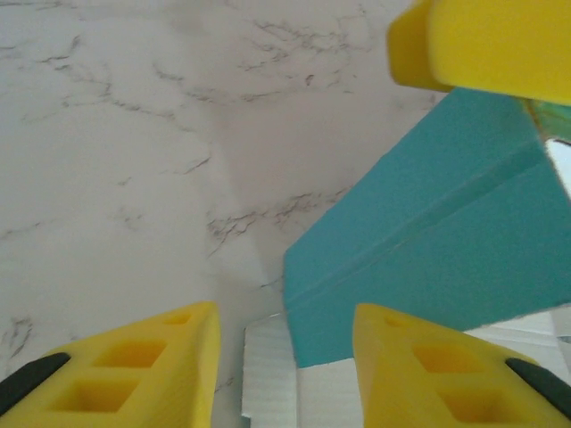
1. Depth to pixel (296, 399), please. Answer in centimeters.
14.7
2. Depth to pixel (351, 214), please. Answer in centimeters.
12.4
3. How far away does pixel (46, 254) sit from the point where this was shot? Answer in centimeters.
13.6
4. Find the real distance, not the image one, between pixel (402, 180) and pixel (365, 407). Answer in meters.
0.061
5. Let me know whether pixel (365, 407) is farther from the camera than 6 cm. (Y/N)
Y
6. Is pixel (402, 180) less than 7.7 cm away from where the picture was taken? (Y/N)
N
